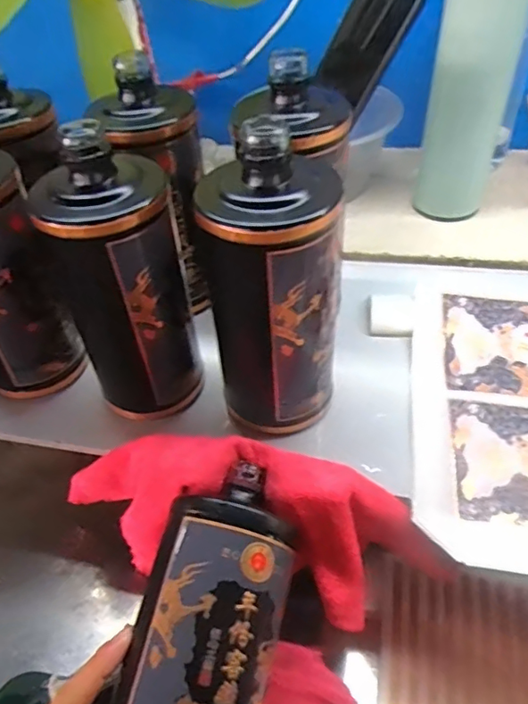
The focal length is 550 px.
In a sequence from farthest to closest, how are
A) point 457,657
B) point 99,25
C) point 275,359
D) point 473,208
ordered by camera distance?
point 473,208
point 99,25
point 457,657
point 275,359

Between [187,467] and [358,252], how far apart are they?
27.3 centimetres

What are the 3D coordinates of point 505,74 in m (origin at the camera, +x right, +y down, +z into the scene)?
(0.195, -0.224, 0.461)

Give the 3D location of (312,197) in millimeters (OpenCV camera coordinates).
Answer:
(25, -79, 286)

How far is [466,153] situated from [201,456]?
1.198 feet

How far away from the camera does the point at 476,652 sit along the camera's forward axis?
387 mm

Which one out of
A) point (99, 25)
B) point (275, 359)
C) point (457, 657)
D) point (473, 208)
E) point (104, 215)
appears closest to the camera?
point (104, 215)

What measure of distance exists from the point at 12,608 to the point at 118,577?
0.086m

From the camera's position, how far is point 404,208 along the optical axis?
1.847ft

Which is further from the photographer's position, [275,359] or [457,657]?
[457,657]

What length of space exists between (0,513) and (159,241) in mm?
326

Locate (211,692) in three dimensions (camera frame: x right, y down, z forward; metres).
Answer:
(-0.025, 0.162, 0.253)

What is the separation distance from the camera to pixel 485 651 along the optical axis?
387 mm

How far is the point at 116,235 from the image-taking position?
296mm

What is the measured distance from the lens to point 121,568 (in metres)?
0.428

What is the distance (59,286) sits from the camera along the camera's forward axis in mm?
381

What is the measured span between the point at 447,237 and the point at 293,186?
0.283m

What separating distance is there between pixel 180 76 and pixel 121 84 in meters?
0.244

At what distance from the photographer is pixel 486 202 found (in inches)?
21.96

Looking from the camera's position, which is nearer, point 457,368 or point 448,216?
point 457,368

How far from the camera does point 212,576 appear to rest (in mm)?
276

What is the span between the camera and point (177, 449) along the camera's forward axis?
34.0 cm

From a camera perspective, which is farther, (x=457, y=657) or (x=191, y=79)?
(x=191, y=79)
